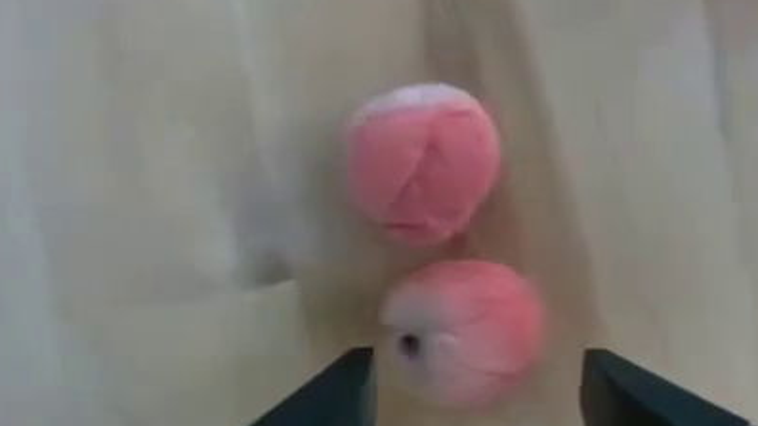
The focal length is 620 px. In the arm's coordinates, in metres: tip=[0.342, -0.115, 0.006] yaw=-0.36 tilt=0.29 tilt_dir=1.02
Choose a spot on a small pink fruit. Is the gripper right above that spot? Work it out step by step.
Small pink fruit: pixel (463, 312)
Going straight down, the gripper lands at: (499, 377)
Offset right in the picture ~ -0.006 m
Offset up in the picture ~ 0.011 m
Picture right, in the arm's axes = (cos(yaw), sin(yaw)) = (cos(-0.36), sin(-0.36)) = (0.936, -0.352)
Picture up, in the arm's axes = (-sin(yaw), cos(yaw)) = (0.352, 0.936)
Move = offset right * picture right + offset up * picture up = -0.006 * (0.936, -0.352) + 0.011 * (0.352, 0.936) = (-0.002, 0.012) m
New position = tip + move = (0.342, -0.115) + (-0.002, 0.012) = (0.340, -0.103) m
Length of the move = sqrt((-0.002)**2 + 0.012**2) = 0.012 m
Lined up (within 0.02 m)? 0.012 < 0.02, so yes
